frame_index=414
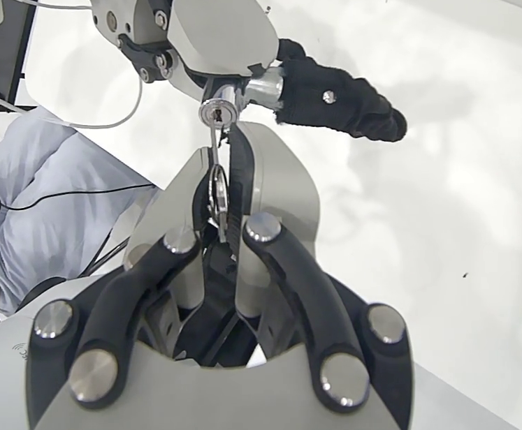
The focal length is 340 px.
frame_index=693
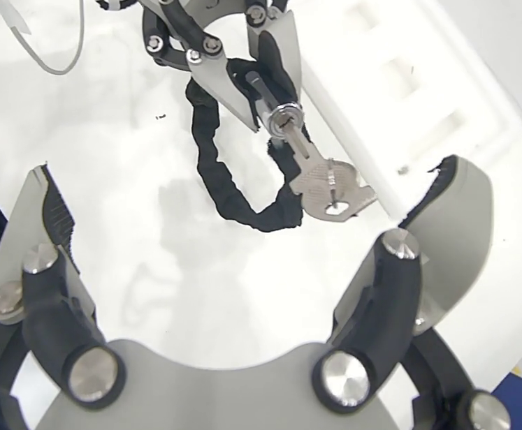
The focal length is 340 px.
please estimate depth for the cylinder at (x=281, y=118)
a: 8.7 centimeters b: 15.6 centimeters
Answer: b
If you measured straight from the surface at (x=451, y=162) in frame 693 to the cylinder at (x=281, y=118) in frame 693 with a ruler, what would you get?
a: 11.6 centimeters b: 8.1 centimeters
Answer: b
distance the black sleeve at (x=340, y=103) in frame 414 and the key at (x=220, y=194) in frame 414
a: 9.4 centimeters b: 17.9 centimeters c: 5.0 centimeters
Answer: a
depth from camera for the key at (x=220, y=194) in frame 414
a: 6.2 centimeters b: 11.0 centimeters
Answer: b
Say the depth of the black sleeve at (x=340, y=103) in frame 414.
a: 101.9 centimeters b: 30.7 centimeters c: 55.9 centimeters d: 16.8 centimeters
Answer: d
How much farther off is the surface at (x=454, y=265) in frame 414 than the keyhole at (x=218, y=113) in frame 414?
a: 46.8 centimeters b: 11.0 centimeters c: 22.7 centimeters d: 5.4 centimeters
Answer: c
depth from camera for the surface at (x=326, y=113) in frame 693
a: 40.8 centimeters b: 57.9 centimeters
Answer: a
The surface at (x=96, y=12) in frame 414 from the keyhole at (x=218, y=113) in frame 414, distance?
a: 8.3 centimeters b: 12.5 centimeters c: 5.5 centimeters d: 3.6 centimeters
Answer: b
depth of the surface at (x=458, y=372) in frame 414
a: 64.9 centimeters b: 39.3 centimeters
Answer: b
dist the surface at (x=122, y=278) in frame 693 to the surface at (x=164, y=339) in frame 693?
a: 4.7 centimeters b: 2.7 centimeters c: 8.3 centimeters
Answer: c
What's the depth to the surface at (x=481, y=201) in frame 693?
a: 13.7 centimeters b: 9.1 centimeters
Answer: b
